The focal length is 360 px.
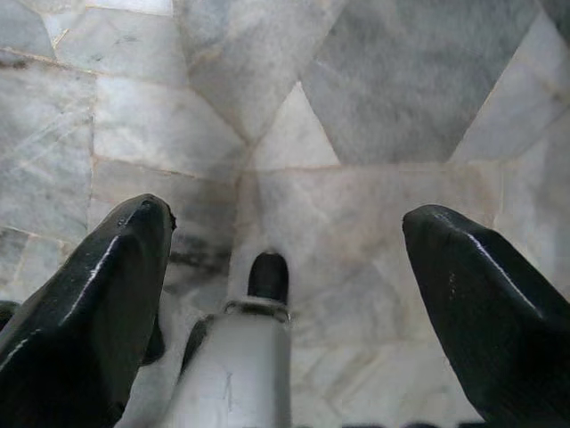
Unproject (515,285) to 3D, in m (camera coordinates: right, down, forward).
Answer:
(0.040, 0.013, 0.062)

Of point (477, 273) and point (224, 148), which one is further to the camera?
point (224, 148)

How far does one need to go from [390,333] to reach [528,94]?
507 millimetres

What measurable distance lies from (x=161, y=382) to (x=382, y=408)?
0.404 metres

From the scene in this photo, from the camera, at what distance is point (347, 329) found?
2.133ft

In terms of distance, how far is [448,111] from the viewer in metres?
0.652

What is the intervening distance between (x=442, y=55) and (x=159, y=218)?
0.713m

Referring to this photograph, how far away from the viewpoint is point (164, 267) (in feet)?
0.300

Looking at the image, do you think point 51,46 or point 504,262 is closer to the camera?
point 504,262

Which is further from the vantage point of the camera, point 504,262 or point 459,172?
point 459,172

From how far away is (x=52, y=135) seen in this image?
0.658 meters

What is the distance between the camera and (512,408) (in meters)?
0.063

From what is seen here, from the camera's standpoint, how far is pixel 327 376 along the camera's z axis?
65.2 centimetres

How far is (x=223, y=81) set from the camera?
65.6cm

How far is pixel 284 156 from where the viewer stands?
651 mm

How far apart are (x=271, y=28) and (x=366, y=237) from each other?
421 mm

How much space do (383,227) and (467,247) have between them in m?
0.593

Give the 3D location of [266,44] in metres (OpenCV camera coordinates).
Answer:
(-0.033, -0.306, 0.657)

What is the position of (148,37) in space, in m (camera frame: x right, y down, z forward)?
(-0.253, -0.322, 0.661)

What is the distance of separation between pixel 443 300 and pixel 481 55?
2.385 ft

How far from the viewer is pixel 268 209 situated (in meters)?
0.649
